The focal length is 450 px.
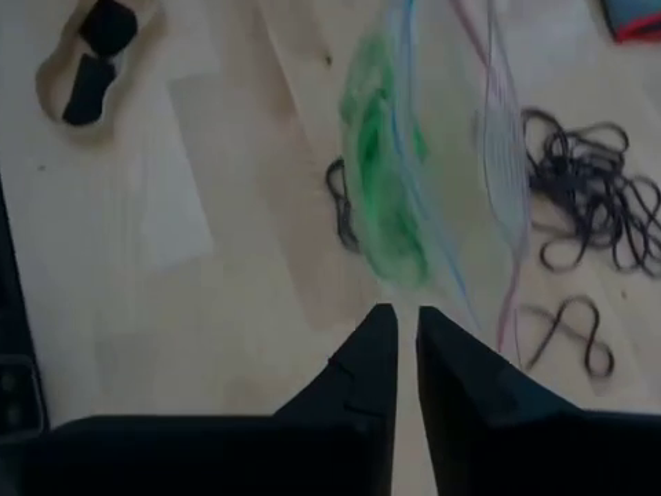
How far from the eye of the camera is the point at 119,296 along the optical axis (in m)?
0.293

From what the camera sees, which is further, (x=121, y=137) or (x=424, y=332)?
(x=121, y=137)

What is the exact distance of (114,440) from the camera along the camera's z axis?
0.036m

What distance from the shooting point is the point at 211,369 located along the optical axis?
28.5 cm

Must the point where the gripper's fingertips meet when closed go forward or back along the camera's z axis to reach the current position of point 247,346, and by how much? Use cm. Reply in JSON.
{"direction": "forward", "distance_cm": 18.2}

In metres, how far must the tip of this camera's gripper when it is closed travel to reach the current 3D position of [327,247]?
0.207

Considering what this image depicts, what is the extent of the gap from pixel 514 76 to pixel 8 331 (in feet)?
1.346

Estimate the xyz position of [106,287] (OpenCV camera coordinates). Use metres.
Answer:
(-0.142, 0.025, 0.294)

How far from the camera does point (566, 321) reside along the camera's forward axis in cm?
31.1

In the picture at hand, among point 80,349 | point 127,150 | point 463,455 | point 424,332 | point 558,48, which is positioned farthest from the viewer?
point 558,48

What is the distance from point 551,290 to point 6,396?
341mm

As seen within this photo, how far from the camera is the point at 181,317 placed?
29.2cm

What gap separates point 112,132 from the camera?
325 millimetres

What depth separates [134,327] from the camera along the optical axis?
28.8cm

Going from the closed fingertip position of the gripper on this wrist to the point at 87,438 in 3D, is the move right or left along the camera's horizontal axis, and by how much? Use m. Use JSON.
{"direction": "left", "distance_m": 0.037}

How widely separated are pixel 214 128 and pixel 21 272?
15.5 centimetres

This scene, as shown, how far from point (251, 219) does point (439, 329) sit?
243mm

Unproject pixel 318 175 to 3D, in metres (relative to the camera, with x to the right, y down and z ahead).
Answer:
(-0.008, -0.052, 0.328)

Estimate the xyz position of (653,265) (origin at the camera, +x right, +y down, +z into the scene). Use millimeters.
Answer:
(250, 13, 329)

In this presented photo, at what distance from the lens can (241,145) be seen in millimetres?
330

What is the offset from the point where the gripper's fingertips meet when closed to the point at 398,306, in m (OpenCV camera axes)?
(0.029, 0.021, 0.197)

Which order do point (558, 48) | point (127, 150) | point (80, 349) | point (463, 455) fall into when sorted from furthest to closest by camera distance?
1. point (558, 48)
2. point (127, 150)
3. point (80, 349)
4. point (463, 455)

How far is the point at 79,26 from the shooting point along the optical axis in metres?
0.331

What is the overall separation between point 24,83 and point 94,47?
0.056m

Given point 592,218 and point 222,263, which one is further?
point 592,218

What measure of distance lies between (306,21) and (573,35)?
0.785ft
